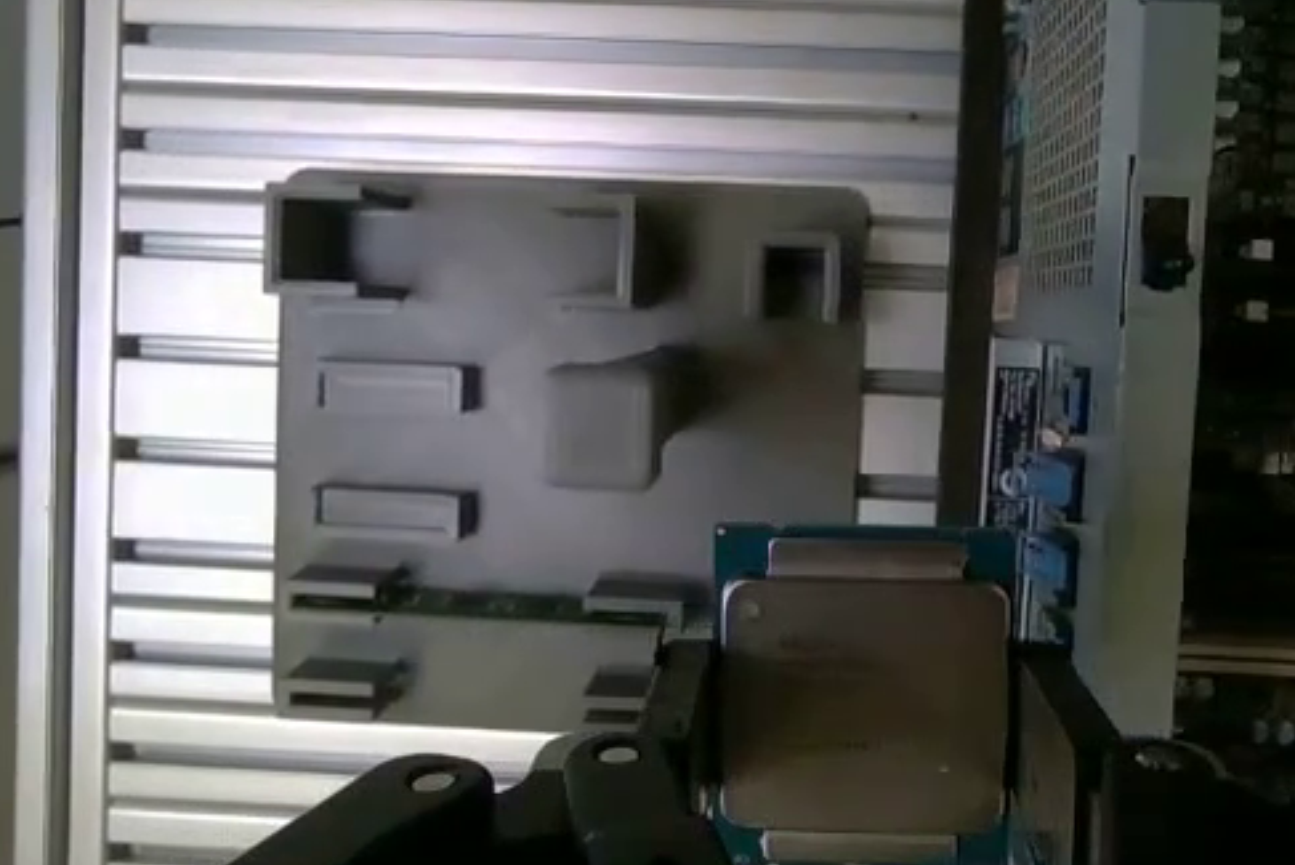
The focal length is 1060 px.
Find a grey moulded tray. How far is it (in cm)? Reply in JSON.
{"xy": [445, 326], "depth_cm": 39.0}
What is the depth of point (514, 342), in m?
0.390
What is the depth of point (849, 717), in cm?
15.6
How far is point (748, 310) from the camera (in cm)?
35.0
